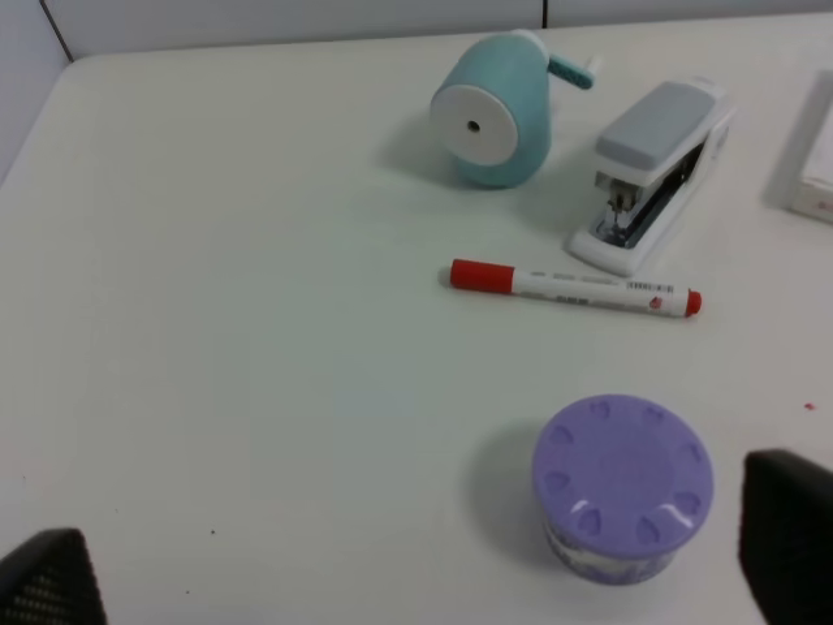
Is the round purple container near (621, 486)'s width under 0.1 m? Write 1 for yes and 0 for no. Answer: 1
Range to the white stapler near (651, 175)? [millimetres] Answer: 437 mm
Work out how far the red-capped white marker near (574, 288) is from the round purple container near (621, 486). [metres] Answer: 0.155 m
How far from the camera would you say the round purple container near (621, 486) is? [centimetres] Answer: 34.1 cm
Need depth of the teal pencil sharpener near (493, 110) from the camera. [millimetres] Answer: 478 mm
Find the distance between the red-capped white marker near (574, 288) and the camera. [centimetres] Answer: 46.8 cm
